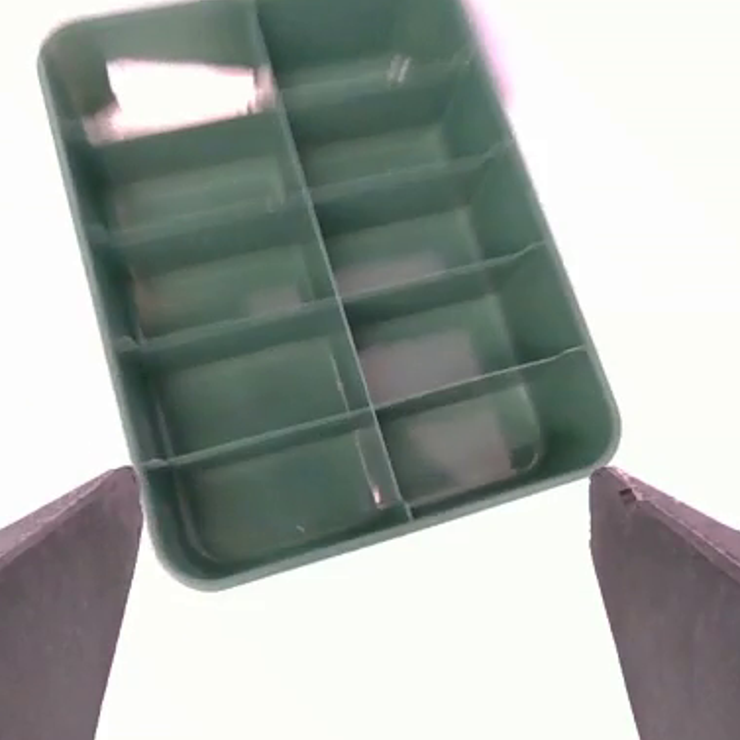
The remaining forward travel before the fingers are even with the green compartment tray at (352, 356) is 19.1cm.
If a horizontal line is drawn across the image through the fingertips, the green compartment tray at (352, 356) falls above it.
